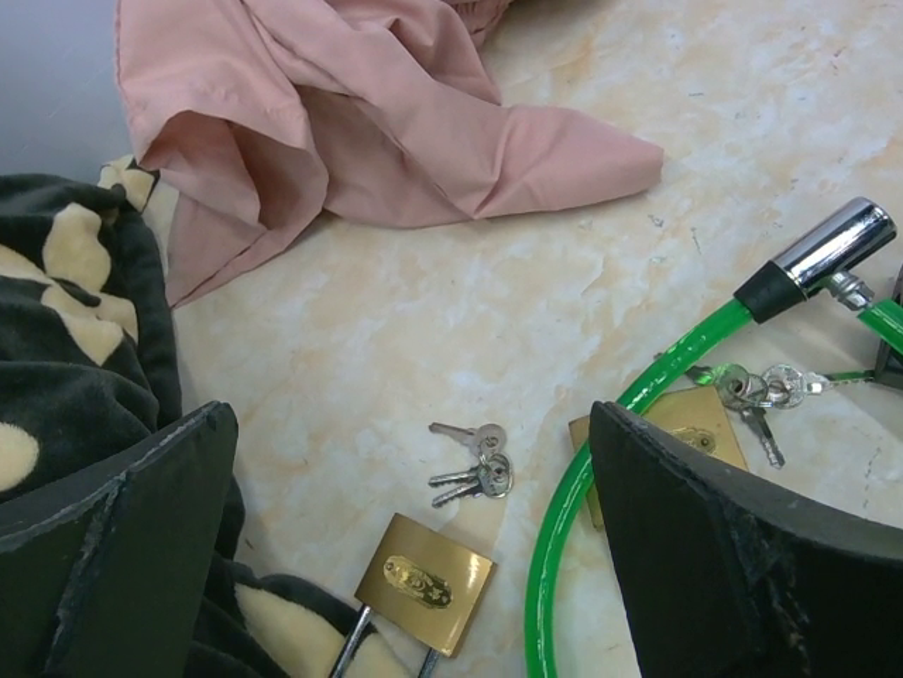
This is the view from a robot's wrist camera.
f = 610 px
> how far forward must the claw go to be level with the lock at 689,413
2.6 in.
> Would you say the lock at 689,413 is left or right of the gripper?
Right.
